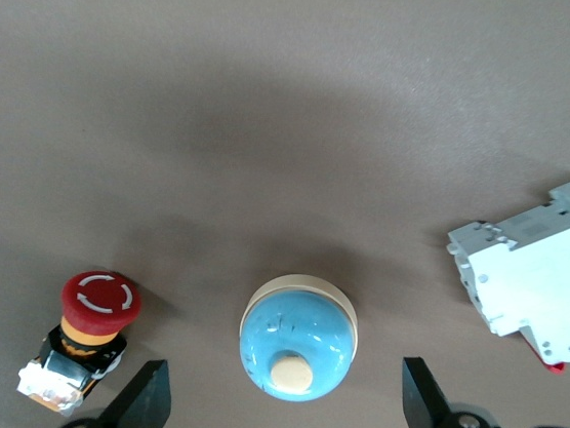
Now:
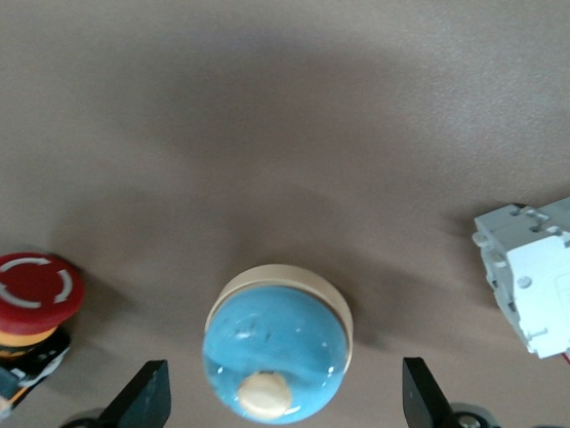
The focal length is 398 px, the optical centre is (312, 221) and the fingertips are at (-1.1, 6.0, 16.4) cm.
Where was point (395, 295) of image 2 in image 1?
[390, 295]
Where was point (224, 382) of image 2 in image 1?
[258, 367]
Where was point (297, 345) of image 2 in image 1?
[315, 335]
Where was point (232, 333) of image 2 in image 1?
[263, 328]
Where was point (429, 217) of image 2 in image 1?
[413, 233]
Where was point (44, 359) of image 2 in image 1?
[108, 358]
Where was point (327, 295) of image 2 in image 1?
[336, 296]
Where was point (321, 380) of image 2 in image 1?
[334, 362]
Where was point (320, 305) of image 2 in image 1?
[331, 304]
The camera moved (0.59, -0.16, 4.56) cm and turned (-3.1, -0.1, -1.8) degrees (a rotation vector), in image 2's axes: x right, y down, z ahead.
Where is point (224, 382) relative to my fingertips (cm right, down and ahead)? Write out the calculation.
In image 1: (258, 367)
Lens distortion: small
With the camera's turn undone = (258, 367) rotated by (3.1, 0.1, 1.8) degrees = (256, 341)
Disparity in y = 341 - 382 = -41 px
Pixels from centre = 341 - 221 = 120 px
Depth = (focal length * move down - pixels from centre * move ahead) / disparity = (398 * (-0.16) - 120 * 4.56) / (-41) = (-63.68 - 547.2) / (-41) = -610.88 / (-41) = 14.9 cm
Right of the camera = (x - centre x) * depth / focal length = (224 - 312) * 14.9 / 398 = -3.3 cm
Down from the camera = (y - centre y) * depth / focal length = (382 - 221) * 14.9 / 398 = 6.0 cm
Offset = (right, down, depth) - fingertips = (-3.3, 6.0, 14.9) - (-1.1, 6.0, 16.4) = (-2.2, 0.0, -1.5) cm
Would closing now pinch that exact spot? maybe
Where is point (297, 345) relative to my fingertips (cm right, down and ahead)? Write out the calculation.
In image 1: (315, 335)
Lens distortion: small
With the camera's turn undone = (315, 335) rotated by (3.1, 0.1, 1.8) degrees = (312, 312)
Disparity in y = 312 - 345 = -33 px
Pixels from centre = 312 - 221 = 91 px
Depth = (focal length * move down - pixels from centre * move ahead) / disparity = (398 * (-0.16) - 91 * 4.56) / (-33) = (-63.68 - 414.96) / (-33) = -478.64 / (-33) = 14.5 cm
Right of the camera = (x - centre x) * depth / focal length = (297 - 312) * 14.5 / 398 = -0.5 cm
Down from the camera = (y - centre y) * depth / focal length = (345 - 221) * 14.5 / 398 = 4.5 cm
Offset = (right, down, depth) - fingertips = (-0.5, 4.5, 14.5) - (-1.1, 6.0, 16.4) = (0.6, -1.5, -1.9) cm
Would closing now pinch that exact spot? maybe
